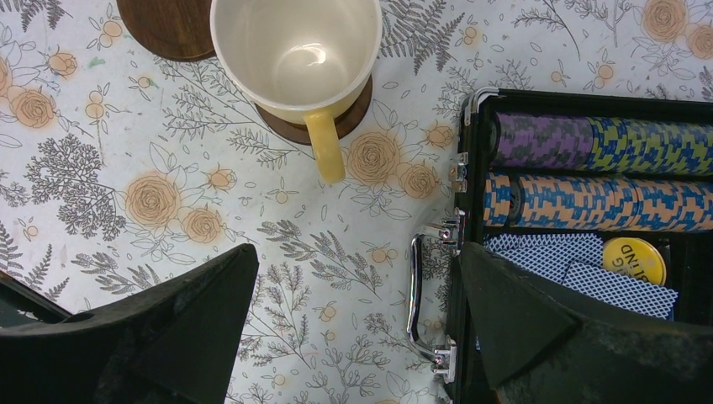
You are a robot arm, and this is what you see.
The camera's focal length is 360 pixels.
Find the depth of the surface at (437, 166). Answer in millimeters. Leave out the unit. 290
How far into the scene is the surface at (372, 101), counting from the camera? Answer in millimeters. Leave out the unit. 282
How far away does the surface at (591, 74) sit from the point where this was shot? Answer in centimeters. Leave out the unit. 29.3
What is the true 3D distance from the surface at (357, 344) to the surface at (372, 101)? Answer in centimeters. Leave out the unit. 19.5
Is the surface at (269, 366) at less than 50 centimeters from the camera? yes
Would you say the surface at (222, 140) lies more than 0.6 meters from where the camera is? no
